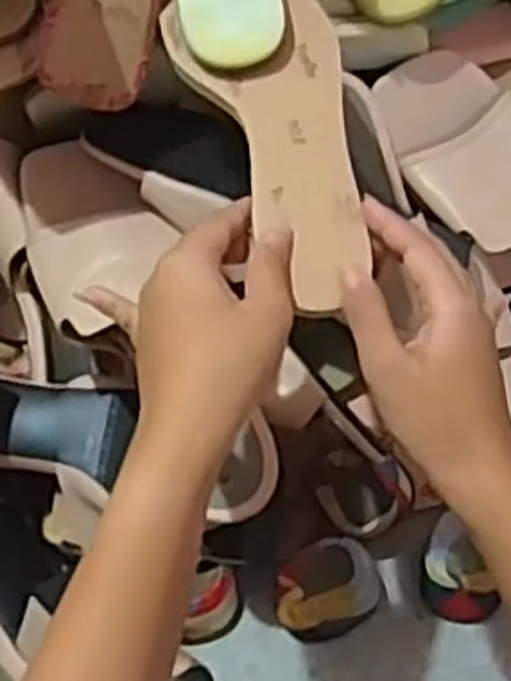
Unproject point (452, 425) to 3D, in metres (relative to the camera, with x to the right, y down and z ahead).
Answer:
(0.079, 0.034, 0.407)

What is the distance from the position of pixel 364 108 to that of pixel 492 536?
0.993 ft

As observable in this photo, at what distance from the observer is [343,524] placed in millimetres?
620

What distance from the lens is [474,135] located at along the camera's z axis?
1.980 feet

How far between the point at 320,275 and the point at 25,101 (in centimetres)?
25.4

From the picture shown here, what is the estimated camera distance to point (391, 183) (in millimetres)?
618

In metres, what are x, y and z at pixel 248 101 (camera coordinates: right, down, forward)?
(-0.003, -0.116, 0.501)

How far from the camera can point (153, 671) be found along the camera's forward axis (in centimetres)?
36.1

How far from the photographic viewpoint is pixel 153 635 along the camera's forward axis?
0.363 meters

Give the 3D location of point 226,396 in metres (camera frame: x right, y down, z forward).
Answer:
(-0.010, 0.021, 0.391)

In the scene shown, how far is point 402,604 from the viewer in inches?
24.41

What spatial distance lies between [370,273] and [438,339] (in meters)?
0.053

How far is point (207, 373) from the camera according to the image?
391 mm

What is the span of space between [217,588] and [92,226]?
21.8 centimetres

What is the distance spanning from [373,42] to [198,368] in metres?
0.295

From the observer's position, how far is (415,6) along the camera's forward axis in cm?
57.7

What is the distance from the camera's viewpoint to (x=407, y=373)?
414mm

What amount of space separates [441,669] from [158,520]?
296 mm
